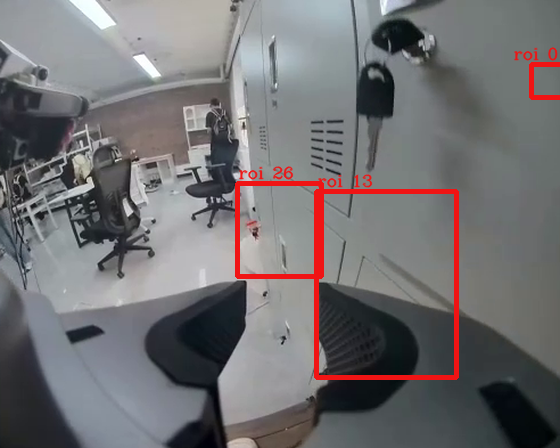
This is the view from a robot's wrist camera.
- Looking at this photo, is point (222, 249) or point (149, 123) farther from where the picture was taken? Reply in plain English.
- Of point (222, 249) and point (149, 123), the one with the larger depth is point (149, 123).
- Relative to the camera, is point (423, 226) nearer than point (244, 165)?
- Yes.
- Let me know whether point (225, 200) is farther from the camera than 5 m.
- No.
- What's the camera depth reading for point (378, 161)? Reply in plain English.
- The estimated depth of point (378, 161) from the camera is 0.11 m.
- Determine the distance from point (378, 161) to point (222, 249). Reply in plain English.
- As the crow flies, point (378, 161) to point (222, 249) is 1.75 m.
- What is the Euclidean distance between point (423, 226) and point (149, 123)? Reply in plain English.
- From point (423, 226) to point (149, 123) it is 5.37 m.
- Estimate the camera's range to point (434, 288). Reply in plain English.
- From the lens, point (434, 288) is about 0.09 m away.
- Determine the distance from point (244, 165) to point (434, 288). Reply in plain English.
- Point (434, 288) lies at a distance from point (244, 165) of about 1.95 m.
